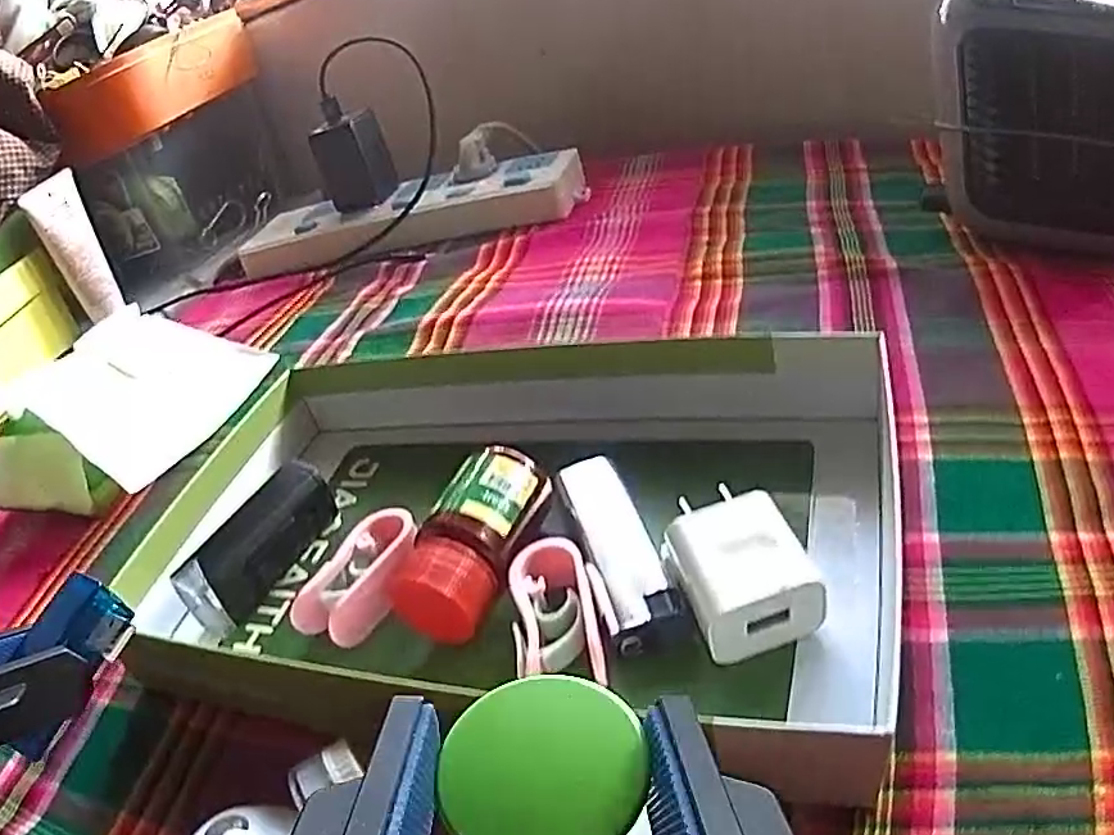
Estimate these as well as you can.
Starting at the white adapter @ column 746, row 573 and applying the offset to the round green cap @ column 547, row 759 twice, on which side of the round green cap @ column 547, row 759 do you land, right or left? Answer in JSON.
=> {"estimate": "left"}
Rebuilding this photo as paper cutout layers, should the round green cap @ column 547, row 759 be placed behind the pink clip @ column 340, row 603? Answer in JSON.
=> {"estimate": "no"}
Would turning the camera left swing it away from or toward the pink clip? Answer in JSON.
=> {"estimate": "toward"}
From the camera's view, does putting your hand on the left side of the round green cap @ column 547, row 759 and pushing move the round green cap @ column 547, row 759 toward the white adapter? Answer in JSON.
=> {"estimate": "yes"}
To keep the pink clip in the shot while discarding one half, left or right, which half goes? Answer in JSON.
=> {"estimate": "right"}
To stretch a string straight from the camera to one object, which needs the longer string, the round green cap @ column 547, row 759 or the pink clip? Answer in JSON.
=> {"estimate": "the pink clip"}
